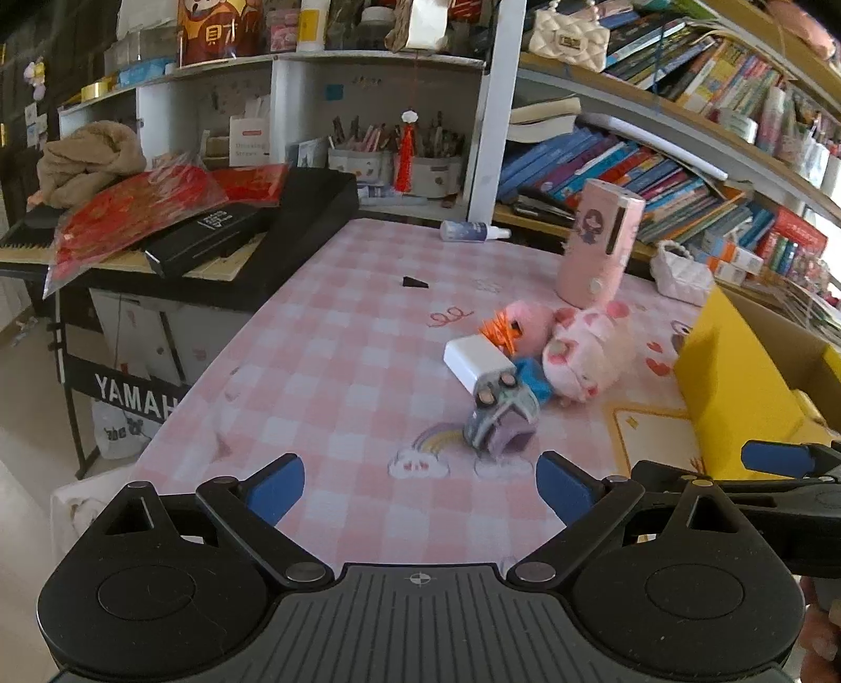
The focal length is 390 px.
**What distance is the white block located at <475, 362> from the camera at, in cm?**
About 33.3 cm.

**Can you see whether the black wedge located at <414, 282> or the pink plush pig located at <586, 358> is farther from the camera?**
The black wedge is the farther one.

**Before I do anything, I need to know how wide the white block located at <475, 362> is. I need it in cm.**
Maybe 4.5 cm.

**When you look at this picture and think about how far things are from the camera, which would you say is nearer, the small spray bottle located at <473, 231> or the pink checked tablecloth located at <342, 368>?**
That's the pink checked tablecloth.

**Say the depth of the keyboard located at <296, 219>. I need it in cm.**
Estimated at 52.0 cm.

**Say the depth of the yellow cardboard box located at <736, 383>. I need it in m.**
0.272 m or so.

